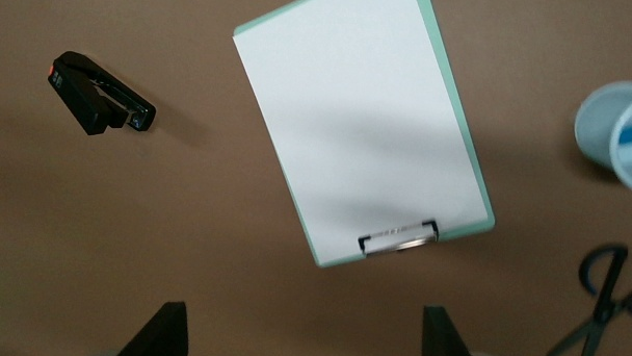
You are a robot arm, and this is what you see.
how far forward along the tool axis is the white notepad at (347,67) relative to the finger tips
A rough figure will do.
~306 millimeters
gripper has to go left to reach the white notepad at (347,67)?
no
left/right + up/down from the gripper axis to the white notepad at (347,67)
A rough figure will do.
right by 28 millimeters, up by 139 millimeters
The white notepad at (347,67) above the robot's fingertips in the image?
yes
